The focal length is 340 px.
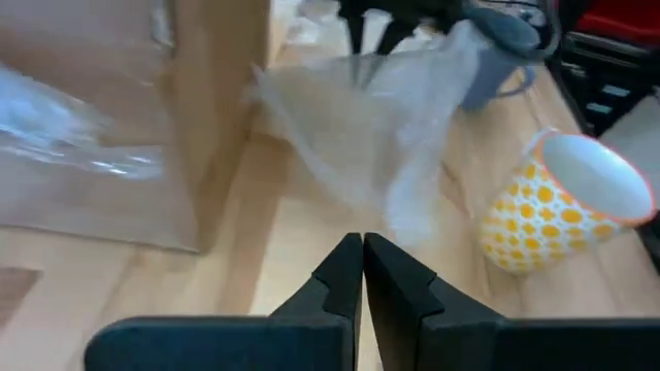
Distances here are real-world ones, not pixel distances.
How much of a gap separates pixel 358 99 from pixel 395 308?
0.342 m

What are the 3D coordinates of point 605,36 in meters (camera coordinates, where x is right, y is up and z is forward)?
(0.493, 0.275, 0.597)

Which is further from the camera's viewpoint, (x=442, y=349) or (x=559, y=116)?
(x=559, y=116)

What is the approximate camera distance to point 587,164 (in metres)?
0.268

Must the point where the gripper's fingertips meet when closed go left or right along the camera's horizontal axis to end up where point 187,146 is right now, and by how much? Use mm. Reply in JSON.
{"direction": "left", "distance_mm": 88}

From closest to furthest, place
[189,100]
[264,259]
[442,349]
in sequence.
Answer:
[442,349] < [189,100] < [264,259]

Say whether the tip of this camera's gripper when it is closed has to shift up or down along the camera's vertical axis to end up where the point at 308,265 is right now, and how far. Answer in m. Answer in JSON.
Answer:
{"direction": "down", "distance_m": 0.041}

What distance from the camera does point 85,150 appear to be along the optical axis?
0.565 ft

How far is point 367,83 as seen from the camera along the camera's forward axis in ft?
1.219

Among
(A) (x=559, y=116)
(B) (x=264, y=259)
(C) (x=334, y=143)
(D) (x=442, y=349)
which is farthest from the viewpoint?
(A) (x=559, y=116)

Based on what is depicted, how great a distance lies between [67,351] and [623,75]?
865mm

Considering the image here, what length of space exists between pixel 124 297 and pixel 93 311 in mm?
18

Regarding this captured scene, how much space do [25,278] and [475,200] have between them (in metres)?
0.372

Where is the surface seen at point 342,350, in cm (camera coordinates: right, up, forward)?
(0.1, -1.7, 3.6)

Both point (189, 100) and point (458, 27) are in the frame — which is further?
point (458, 27)

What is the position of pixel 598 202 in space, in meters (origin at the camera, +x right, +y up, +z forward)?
(0.209, -0.011, 0.260)

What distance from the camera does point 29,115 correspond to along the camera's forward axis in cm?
15.5

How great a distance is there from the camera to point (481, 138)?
0.405 meters

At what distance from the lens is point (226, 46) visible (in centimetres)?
21.8

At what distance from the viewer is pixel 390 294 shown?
0.245 ft

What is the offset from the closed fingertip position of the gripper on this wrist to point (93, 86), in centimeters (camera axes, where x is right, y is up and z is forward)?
(-11.4, 6.4, 3.4)

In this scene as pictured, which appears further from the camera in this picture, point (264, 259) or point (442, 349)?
point (264, 259)

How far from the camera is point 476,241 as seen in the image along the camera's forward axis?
30.7 cm

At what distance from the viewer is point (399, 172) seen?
339mm

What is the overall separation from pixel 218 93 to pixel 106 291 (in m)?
0.153

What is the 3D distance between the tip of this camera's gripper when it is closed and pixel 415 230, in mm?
203

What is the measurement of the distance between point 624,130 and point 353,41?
65.4cm
